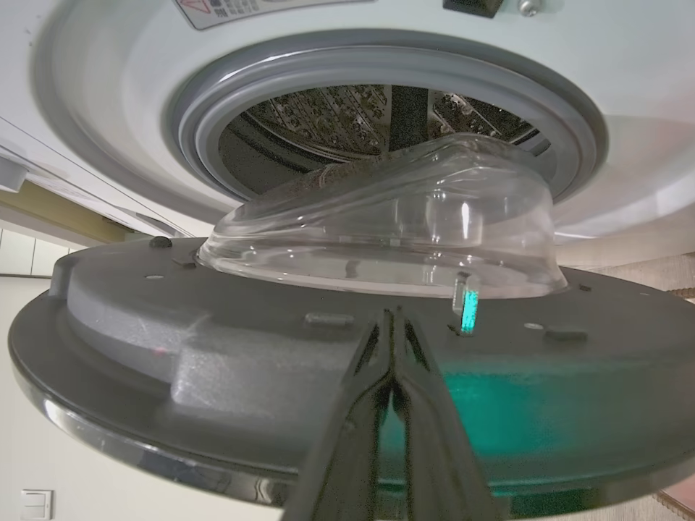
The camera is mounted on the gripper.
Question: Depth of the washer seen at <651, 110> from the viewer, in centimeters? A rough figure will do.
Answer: 18 centimeters

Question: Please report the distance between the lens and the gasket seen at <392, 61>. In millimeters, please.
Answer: 173 millimeters

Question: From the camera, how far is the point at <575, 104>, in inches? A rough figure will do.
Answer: 7 inches

